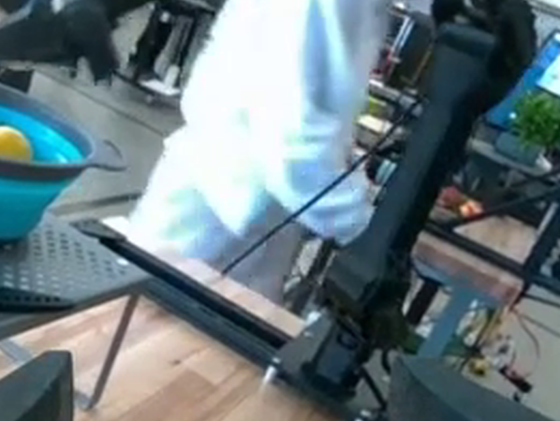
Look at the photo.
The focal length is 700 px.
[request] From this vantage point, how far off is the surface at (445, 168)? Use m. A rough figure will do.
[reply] ~0.68 m
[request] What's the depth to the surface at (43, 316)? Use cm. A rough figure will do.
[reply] ~43 cm
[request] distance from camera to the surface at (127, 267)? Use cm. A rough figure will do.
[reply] ~55 cm
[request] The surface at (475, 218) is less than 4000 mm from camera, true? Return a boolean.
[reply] True
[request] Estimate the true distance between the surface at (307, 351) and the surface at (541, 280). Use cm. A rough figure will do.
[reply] ~125 cm
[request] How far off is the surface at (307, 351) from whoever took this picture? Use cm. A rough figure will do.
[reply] ~81 cm
